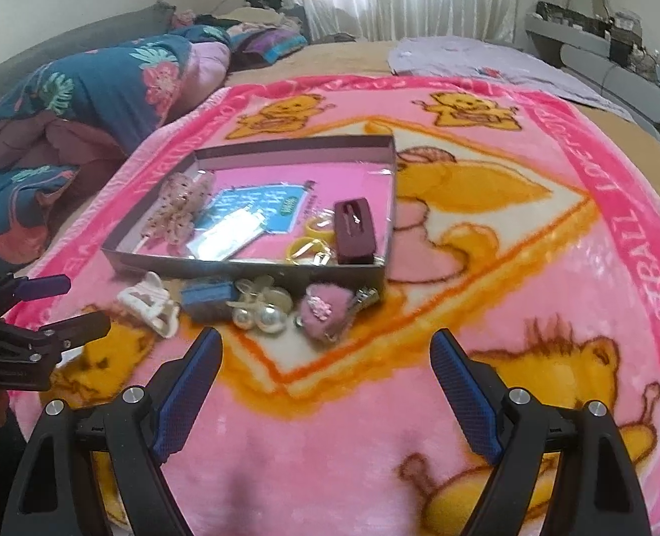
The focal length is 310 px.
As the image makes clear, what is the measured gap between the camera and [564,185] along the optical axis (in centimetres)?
30.0

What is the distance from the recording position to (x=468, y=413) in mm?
80

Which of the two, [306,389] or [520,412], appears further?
[306,389]

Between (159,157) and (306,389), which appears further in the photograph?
(159,157)

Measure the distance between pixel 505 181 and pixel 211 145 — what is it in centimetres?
49.6

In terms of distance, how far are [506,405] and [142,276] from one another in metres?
0.330

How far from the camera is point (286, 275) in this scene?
0.736 feet

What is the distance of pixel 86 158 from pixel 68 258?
31.3cm

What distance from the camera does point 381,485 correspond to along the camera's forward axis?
0.141 meters

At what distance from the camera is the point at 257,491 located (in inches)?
5.71

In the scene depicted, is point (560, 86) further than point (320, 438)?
Yes

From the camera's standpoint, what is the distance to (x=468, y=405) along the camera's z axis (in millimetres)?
82

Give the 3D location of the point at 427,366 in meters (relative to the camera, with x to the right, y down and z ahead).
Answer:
(0.065, 0.066, 0.189)

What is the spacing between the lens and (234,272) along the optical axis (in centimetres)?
23.2

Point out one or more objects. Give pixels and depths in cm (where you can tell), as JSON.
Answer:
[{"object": "maroon hair clip", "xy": [354, 232], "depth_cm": 25.3}, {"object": "folded floral quilt", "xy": [79, 94]}, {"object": "pink bear blanket", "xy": [479, 274], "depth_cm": 23.7}, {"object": "shallow grey box", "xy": [249, 269], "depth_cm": 22.7}]

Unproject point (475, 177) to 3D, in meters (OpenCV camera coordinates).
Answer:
(0.177, -0.108, 0.331)

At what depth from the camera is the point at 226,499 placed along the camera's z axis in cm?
14.2

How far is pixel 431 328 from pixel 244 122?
55.5 cm
